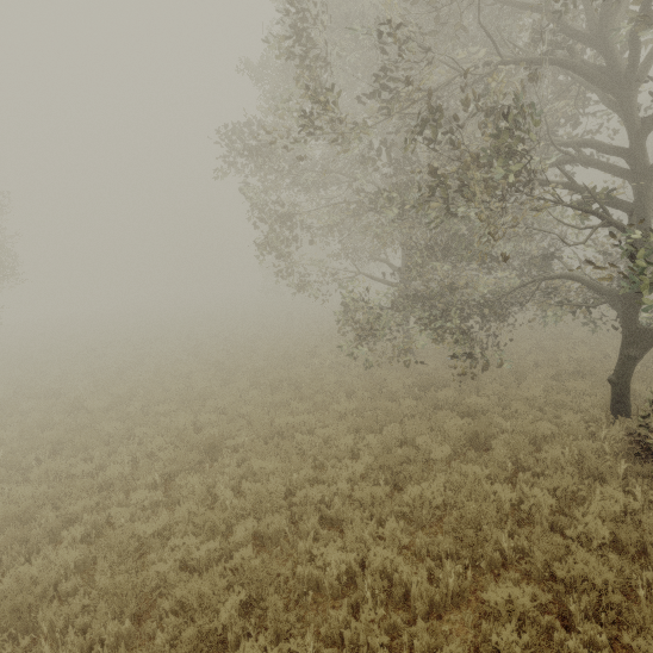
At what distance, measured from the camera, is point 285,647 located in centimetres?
470

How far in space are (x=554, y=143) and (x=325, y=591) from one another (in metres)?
10.5

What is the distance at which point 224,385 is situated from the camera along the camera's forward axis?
15.7 meters

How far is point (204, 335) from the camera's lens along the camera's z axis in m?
25.6

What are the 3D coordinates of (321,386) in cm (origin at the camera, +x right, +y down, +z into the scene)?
(-16, 206, 1345)

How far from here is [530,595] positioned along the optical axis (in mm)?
4989

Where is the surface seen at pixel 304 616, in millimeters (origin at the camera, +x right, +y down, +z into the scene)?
(-285, 3935, 5438)

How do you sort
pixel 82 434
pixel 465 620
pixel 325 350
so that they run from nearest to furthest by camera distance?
pixel 465 620, pixel 82 434, pixel 325 350

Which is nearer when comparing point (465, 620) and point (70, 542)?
point (465, 620)

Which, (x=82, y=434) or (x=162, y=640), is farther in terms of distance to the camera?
(x=82, y=434)

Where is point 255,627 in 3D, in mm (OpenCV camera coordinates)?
(-841, 3614, 4849)

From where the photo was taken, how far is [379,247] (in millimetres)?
19112

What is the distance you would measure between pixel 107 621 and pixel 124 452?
5.58m

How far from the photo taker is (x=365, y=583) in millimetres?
5406

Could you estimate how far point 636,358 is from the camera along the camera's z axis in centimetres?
842

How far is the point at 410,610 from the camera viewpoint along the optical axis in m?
5.34

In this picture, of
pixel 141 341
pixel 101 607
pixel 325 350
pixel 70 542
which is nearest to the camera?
pixel 101 607

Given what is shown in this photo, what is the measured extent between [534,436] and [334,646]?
6.51 m

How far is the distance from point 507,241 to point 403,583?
37.0 ft

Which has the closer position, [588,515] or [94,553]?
[588,515]

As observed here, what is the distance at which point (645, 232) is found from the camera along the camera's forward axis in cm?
507
